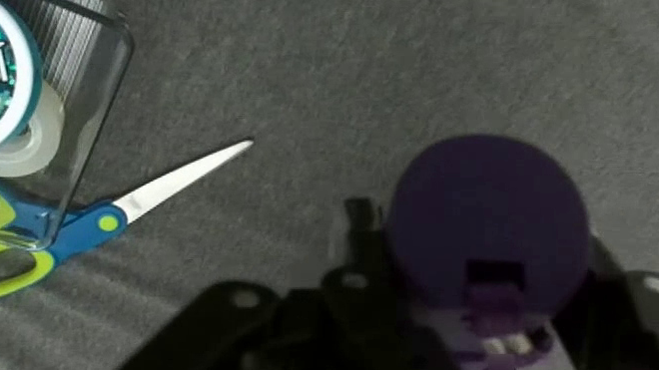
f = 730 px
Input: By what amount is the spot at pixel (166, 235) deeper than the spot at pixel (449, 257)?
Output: approx. 303 mm
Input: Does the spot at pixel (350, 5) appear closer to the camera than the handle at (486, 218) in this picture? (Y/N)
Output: N
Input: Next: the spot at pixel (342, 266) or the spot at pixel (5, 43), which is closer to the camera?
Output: the spot at pixel (342, 266)
